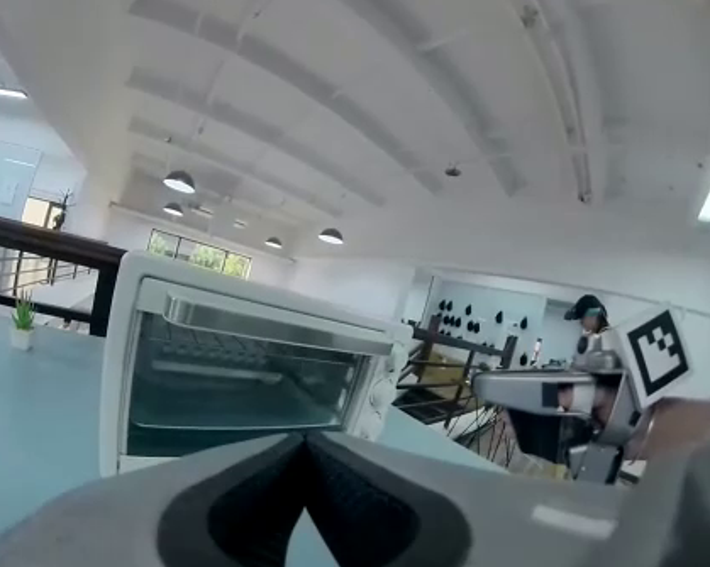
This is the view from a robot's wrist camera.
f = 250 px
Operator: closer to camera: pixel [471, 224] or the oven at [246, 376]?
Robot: The oven at [246, 376].
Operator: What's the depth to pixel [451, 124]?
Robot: Approximately 10.9 ft.
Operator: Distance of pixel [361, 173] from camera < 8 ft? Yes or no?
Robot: No.
